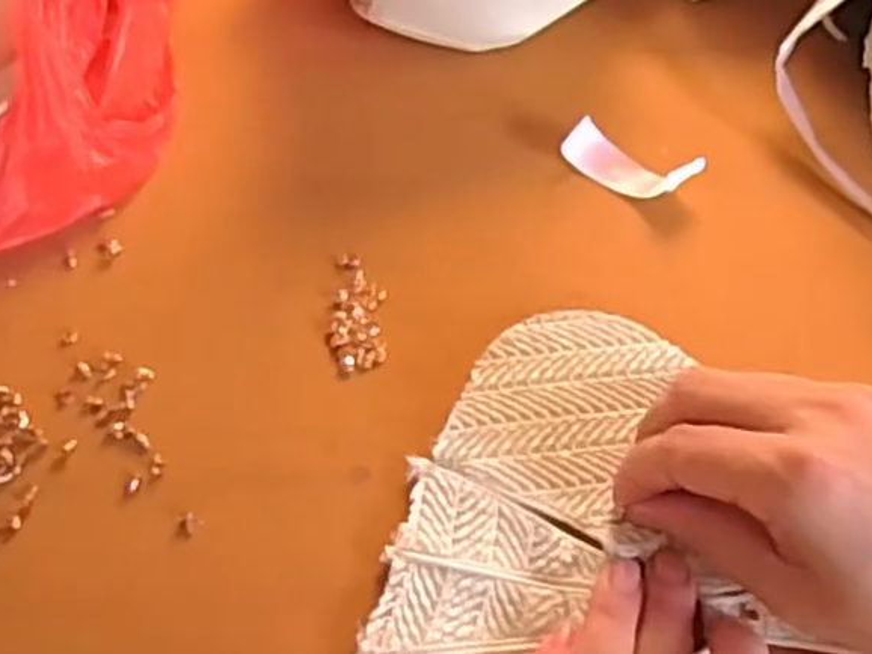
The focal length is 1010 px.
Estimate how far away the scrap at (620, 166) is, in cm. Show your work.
Endpoints: (564, 138), (685, 182)
True size: about 5.5 cm
Size in pixels = sqrt((685 - 564)^2 + (182 - 138)^2) = 129 px
Depth = focal length * true size / size in pixels = 1010 * 5.5 / 129 = 43.1 cm
